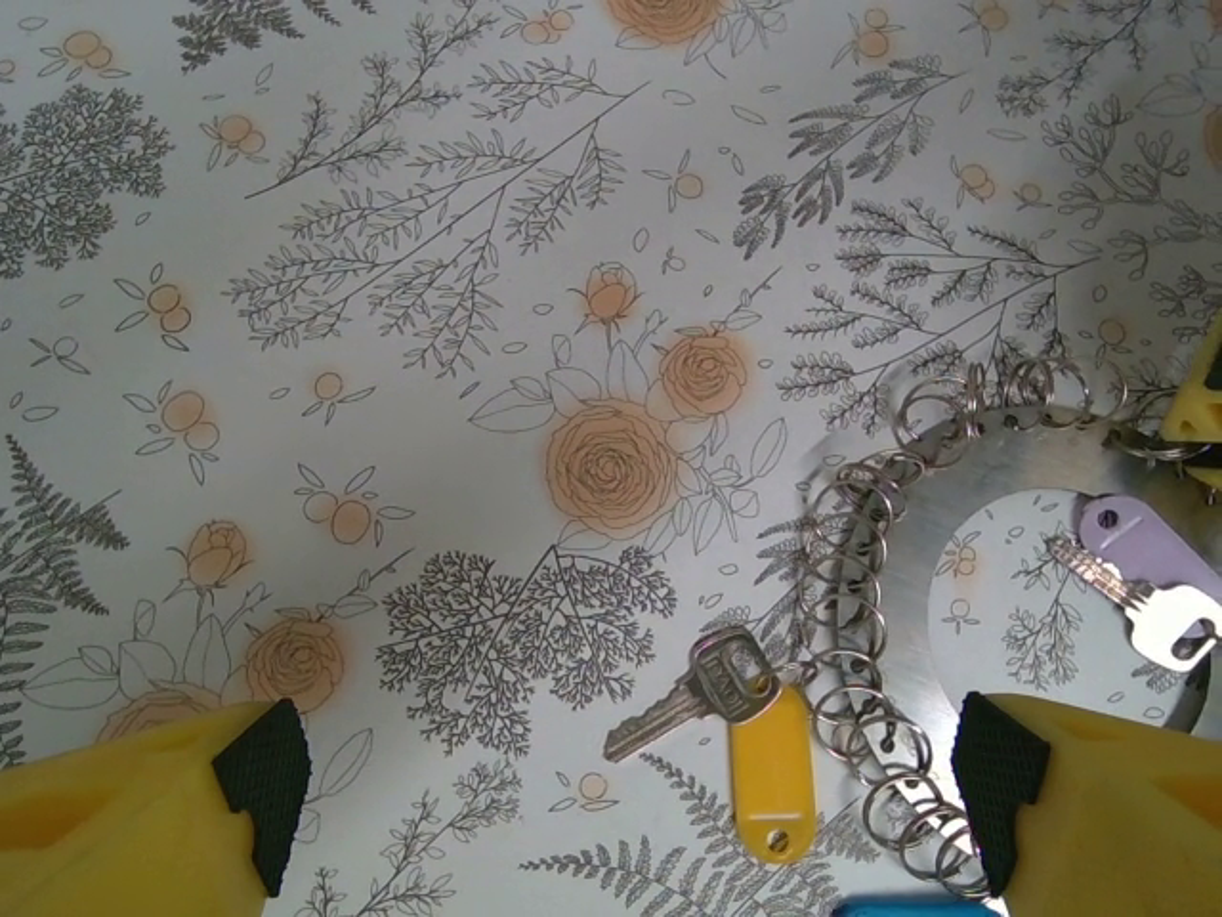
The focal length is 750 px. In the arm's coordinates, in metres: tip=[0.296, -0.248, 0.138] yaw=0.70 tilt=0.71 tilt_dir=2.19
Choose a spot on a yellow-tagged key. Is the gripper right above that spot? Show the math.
Yellow-tagged key: at (770, 746)
Where the gripper would land: (601, 688)
Error right in the image ≈ 0.047 m
Error up in the image ≈ -0.016 m
Image right, in the arm's axes = (cos(yaw), sin(yaw)) = (cos(0.70), sin(0.70)) = (0.765, 0.644)
Image up, in the arm's axes = (-sin(yaw), cos(yaw)) = (-0.644, 0.765)
Move = error right × image right + error up × image up = 0.047 × (0.765, 0.644) + (-0.016) × (-0.644, 0.765) = (0.046, 0.018) m
Target = tip + move = (0.296, -0.248) + (0.046, 0.018) = (0.342, -0.230) m
Distance to move = √(0.046² + 0.018²) = 0.049 m
Lined up (within 0.02 m)? 0.049 ≥ 0.02, so no
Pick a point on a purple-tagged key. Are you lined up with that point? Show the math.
Purple-tagged key: at (1121, 530)
Where the gripper would land: (601, 688)
Error right in the image ≈ 0.162 m
Error up in the image ≈ 0.045 m
Image right, in the arm's axes = (cos(yaw), sin(yaw)) = (cos(0.70), sin(0.70)) = (0.765, 0.644)
Image up, in the arm's axes = (-sin(yaw), cos(yaw)) = (-0.644, 0.765)
Move = error right × image right + error up × image up = 0.162 × (0.765, 0.644) + 0.045 × (-0.644, 0.765) = (0.095, 0.139) m
Target = tip + move = (0.296, -0.248) + (0.095, 0.139) = (0.391, -0.109) m
Distance to move = √(0.095² + 0.139²) = 0.168 m
Lined up (within 0.02 m)? 0.168 ≥ 0.02, so no
